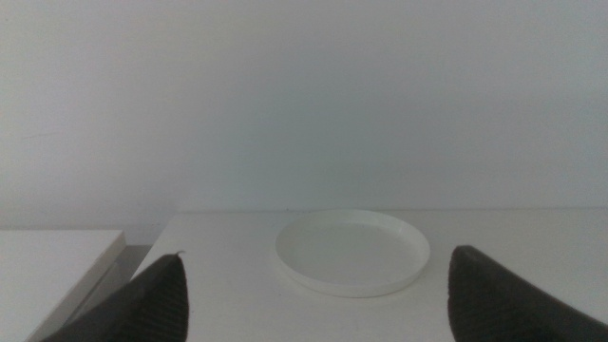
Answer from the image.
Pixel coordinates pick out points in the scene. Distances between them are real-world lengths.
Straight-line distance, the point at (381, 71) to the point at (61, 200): 51.4 cm.
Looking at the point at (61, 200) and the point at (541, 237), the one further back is the point at (61, 200).
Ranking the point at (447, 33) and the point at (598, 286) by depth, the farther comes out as the point at (447, 33).
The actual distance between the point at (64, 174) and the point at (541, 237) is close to 67.7 cm.
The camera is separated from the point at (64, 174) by 64.4 cm.
